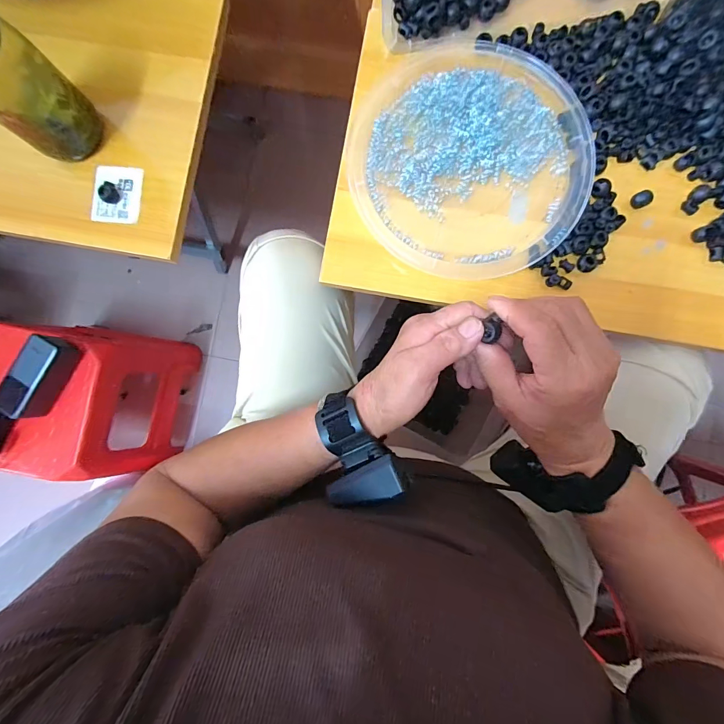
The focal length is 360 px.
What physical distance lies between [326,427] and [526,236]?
0.276m

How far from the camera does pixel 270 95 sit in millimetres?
865

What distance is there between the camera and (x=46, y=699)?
14.2 cm

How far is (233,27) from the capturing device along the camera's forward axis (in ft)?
2.513

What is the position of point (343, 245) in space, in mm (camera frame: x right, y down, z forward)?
(-19, -118, 367)

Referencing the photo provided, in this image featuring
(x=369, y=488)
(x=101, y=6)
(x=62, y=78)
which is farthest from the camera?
(x=101, y=6)

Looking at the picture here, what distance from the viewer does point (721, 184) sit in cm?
35.0

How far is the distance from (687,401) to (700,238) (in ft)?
0.533

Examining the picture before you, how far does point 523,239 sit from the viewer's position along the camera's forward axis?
14.19 inches

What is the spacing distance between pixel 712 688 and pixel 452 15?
0.594 m

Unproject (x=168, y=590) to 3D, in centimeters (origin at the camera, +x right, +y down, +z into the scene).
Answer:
(-11.1, 13.2, 20.6)

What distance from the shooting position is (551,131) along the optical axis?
1.178 ft

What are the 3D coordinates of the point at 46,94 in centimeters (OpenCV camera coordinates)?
(-30.1, -25.4, 35.5)

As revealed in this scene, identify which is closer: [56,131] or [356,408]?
[356,408]

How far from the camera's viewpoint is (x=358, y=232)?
14.53 inches

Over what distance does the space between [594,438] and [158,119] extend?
56.4 centimetres

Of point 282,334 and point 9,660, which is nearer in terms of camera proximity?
point 9,660

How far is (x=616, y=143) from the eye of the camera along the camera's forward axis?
35.7cm

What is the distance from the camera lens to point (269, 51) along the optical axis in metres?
0.819

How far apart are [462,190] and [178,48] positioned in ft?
1.360

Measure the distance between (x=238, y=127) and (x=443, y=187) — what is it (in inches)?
28.19

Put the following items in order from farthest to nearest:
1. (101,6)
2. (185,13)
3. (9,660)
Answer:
(185,13), (101,6), (9,660)

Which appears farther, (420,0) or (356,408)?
(420,0)
